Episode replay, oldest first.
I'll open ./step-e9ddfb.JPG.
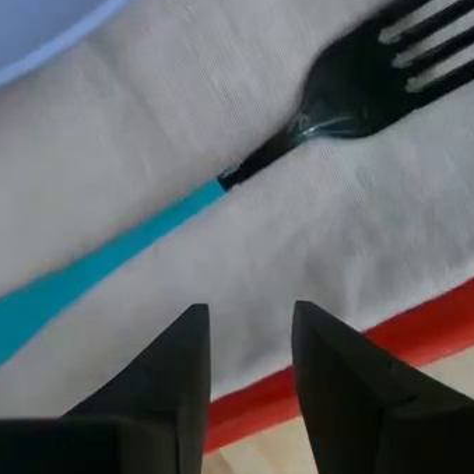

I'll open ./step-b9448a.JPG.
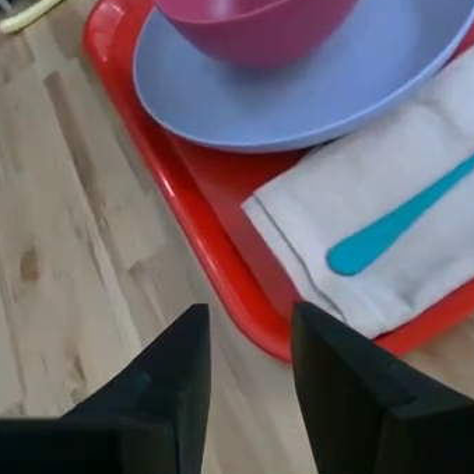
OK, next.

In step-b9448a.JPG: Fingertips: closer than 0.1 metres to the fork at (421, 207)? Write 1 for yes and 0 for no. 0
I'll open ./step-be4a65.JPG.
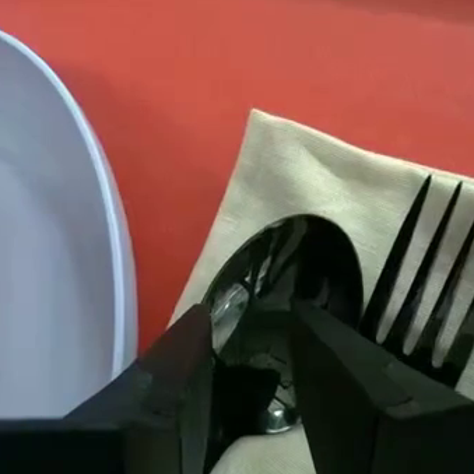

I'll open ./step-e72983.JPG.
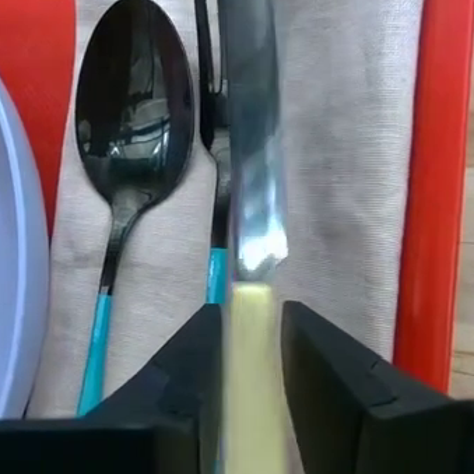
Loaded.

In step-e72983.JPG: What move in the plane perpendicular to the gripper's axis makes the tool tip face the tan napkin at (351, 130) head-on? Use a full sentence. In the plane at right angles to the fingers, the tool must move to align with the tan napkin at (351, 130) by 0.030 metres to the right and 0.041 metres up.
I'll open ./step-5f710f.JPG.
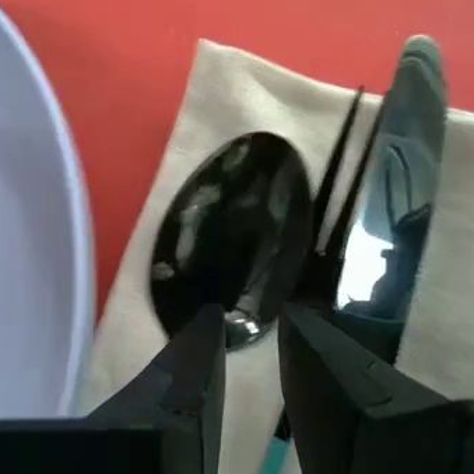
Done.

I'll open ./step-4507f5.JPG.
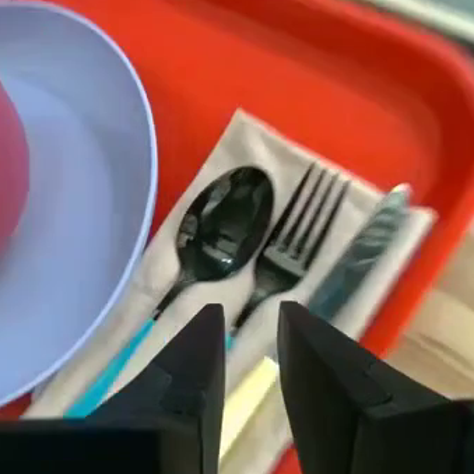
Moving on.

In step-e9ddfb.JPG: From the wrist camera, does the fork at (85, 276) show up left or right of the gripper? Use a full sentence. Aligning the TCP with the fork at (85, 276) requires a shift to the left.
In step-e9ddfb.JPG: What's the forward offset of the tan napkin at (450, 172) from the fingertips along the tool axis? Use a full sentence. The axial distance from the jaws to the tan napkin at (450, 172) is 0.022 metres.
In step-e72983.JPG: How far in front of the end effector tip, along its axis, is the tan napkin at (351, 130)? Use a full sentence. The forward distance from the fingertips along the gripper's pointing direction to the tan napkin at (351, 130) is 0.033 metres.
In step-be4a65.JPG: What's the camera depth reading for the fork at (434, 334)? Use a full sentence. From the look of it, the fork at (434, 334) is 0.111 metres from the camera.
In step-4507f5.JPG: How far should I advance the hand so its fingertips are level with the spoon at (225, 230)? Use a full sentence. The approach-axis offset between the TCP and the spoon at (225, 230) is 0.116 metres.
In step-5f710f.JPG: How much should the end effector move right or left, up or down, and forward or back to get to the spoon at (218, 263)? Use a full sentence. For the tool tip to get to the spoon at (218, 263), move it 0.007 metres to the left, 0.008 metres up and 0.016 metres forward.
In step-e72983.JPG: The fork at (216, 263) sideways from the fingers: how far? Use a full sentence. The side offset from the fingertips to the fork at (216, 263) works out to 0.007 metres to the left.
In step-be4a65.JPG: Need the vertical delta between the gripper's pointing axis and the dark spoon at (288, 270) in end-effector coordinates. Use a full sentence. The up/down offset of the dark spoon at (288, 270) from the tool axis, in the gripper frame, is 0.006 metres up.
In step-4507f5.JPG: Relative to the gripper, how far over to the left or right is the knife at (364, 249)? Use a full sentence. Compared with the fingertips, the knife at (364, 249) sits off to the side by 0.064 metres to the right.
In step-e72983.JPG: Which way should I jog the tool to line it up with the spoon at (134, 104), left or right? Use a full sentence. Horizontally, the spoon at (134, 104) is offset from the gripper to the left.
